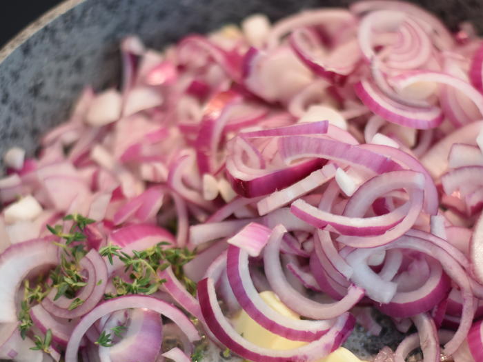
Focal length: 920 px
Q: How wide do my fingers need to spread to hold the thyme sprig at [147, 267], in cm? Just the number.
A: 1.6
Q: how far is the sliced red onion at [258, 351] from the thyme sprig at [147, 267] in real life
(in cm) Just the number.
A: 4.9
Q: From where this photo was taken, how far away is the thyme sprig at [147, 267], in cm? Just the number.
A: 31.6
